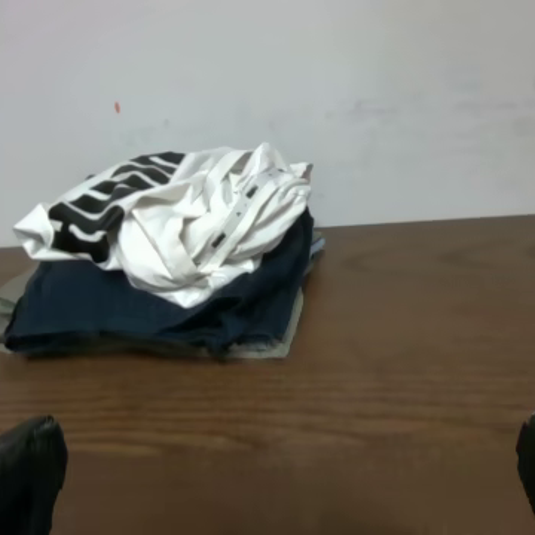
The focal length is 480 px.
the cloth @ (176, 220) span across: 23.6 cm
